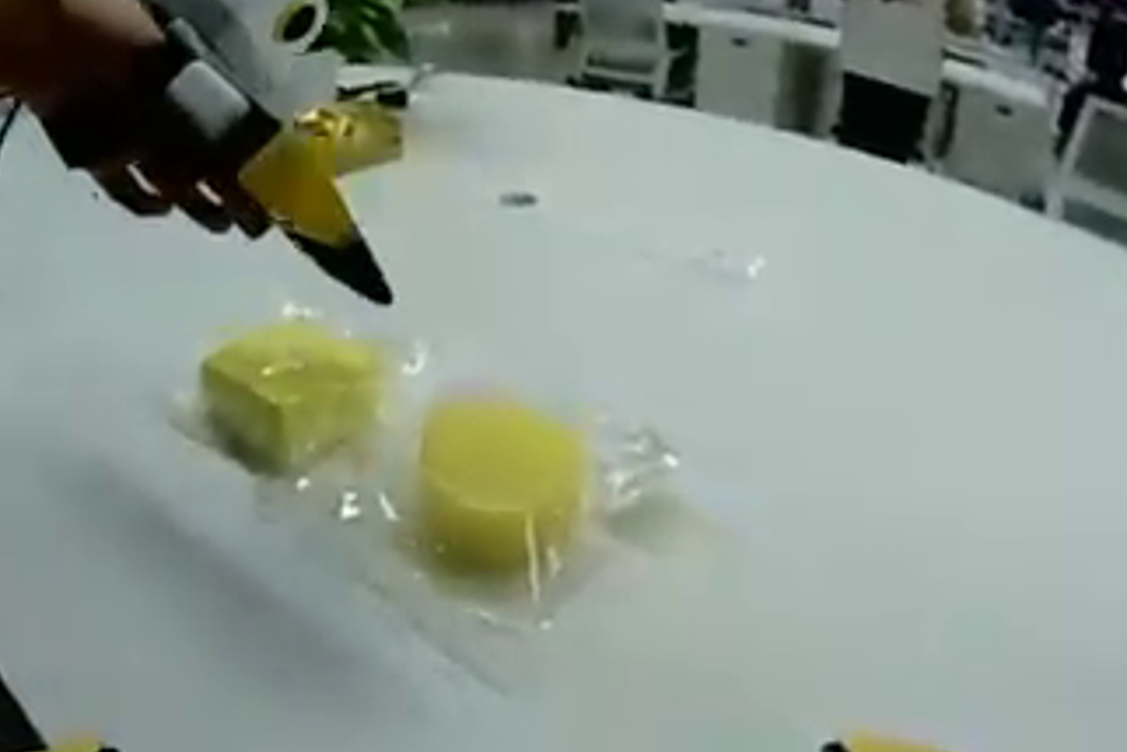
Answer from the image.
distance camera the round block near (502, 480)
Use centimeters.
about 32 cm
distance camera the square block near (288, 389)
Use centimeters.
about 38 cm
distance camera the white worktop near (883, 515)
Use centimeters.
about 34 cm
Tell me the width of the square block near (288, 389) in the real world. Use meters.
about 0.10 m
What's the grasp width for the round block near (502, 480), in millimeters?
about 79 mm
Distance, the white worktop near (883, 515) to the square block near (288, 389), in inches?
about 13 in
